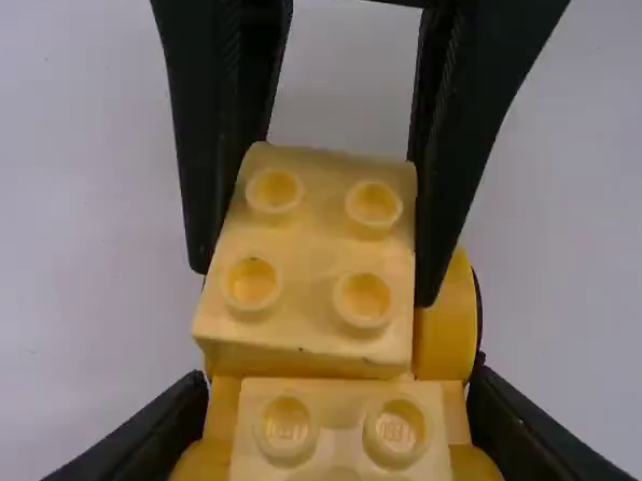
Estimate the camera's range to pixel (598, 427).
Looks like 9.9 cm.
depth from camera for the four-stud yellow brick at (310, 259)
It's about 6.7 cm away.
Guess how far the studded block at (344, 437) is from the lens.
5.8 cm or so.
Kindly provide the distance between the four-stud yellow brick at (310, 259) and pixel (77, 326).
8.1 cm
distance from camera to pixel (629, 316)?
Pixel (629, 316) sits about 11.6 cm away.
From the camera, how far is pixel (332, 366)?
Pixel (332, 366) sits about 6.2 cm away.
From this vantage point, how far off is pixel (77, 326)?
About 11.4 cm from the camera.
